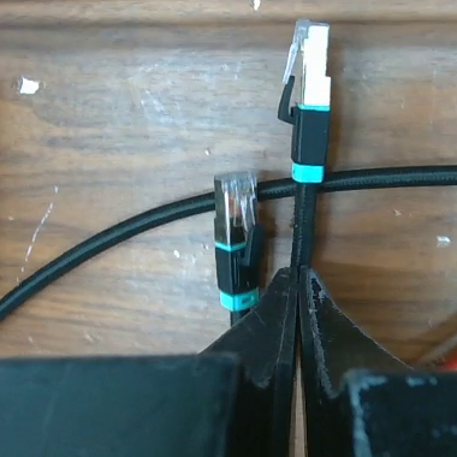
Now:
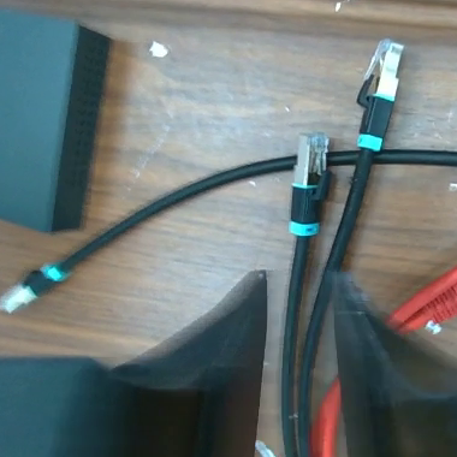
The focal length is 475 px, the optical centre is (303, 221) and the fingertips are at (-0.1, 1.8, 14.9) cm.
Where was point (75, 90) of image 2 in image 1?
out of view
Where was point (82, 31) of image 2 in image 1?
out of view
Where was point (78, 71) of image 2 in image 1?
out of view
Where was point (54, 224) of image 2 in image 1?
out of view
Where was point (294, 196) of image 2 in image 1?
[218, 260]
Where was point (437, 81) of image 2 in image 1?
[406, 98]
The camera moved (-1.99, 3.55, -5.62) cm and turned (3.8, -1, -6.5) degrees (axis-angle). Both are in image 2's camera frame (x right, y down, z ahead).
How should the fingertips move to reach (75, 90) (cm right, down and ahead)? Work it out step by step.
Match in image 1: out of view, so can't triangulate
Depth by eye ≈ 21.8 cm
Right of the camera ≈ -10.6 cm
Down from the camera ≈ -6.1 cm
Offset = (right, down, depth) - fingertips = (-10.6, -6.1, 21.8) - (-0.1, 1.8, 14.9) = (-10.5, -7.9, 6.9) cm
Would the fingertips close on that exact spot? no
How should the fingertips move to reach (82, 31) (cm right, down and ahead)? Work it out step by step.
Match in image 1: out of view, so can't triangulate
Depth by eye ≈ 21.4 cm
Right of the camera ≈ -10.1 cm
Down from the camera ≈ -8.7 cm
Offset = (right, down, depth) - fingertips = (-10.1, -8.7, 21.4) - (-0.1, 1.8, 14.9) = (-10.0, -10.5, 6.5) cm
Would the fingertips close on that exact spot? no
